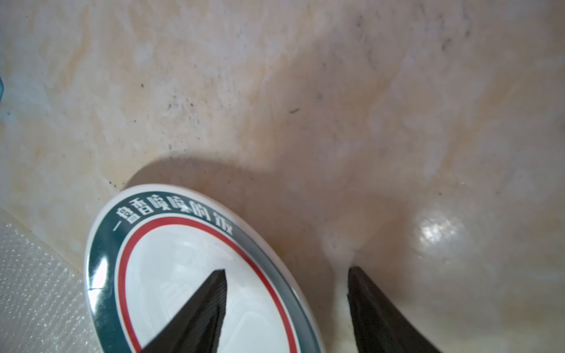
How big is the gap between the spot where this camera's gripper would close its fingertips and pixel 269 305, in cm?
2.6

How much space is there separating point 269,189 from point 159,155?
0.265ft

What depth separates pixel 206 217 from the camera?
0.356ft

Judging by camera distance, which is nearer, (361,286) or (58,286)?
(361,286)

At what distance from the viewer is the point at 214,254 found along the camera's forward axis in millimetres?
120

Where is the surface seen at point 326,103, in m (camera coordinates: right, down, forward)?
(0.020, -0.031, 0.092)

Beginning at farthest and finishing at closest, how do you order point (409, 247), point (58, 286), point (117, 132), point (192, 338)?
point (58, 286), point (117, 132), point (409, 247), point (192, 338)

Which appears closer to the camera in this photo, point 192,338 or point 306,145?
point 192,338

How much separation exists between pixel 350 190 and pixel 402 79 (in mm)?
48

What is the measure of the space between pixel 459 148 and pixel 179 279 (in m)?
0.168

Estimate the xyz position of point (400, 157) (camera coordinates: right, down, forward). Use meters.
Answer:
(0.050, -0.007, 0.085)

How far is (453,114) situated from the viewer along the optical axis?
7.7 centimetres

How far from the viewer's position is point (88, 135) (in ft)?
0.502

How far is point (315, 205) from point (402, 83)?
0.205ft

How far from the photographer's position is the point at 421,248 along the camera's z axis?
0.287 feet

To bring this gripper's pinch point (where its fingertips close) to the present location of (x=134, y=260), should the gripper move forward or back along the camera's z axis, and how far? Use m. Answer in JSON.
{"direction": "forward", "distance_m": 0.045}

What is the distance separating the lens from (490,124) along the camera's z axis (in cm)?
7.3

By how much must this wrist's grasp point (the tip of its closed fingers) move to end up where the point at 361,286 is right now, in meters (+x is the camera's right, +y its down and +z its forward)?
(0.032, -0.007, -0.013)

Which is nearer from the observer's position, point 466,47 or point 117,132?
point 466,47

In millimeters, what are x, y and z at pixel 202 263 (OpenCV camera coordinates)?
(-50, 52, 124)

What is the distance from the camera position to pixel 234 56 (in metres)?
0.103

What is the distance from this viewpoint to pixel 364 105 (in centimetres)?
8.7

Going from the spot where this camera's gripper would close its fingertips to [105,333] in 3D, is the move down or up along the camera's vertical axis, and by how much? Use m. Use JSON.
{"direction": "down", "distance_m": 0.067}

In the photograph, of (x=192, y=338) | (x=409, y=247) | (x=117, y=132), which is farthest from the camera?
(x=117, y=132)

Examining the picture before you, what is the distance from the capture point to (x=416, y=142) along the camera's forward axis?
0.082 metres

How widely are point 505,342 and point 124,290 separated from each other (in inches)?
8.69

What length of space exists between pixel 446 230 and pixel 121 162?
0.199m
